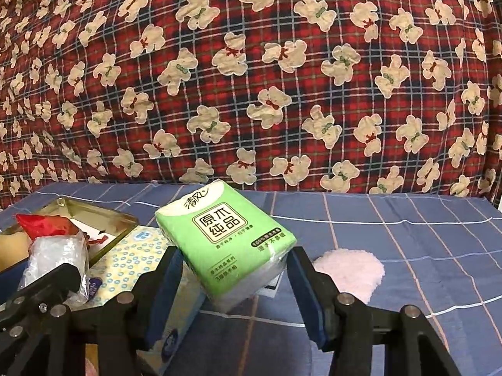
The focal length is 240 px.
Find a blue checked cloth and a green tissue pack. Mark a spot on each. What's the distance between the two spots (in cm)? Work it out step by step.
Blue checked cloth: pixel (427, 237), depth: about 26.0 cm
Green tissue pack: pixel (233, 247), depth: about 10.9 cm
Offset across the image: about 29.0 cm
Depth offset = 26.0 - 10.9 = 15.1 cm
Straight-line distance = sqrt(offset across the image^2 + depth offset^2) = sqrt(29.0^2 + 15.1^2) = 32.7 cm
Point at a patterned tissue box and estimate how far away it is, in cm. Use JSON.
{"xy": [138, 252], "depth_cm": 19.2}
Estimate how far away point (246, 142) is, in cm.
41.3
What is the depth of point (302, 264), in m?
0.098
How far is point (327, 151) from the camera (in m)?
0.401
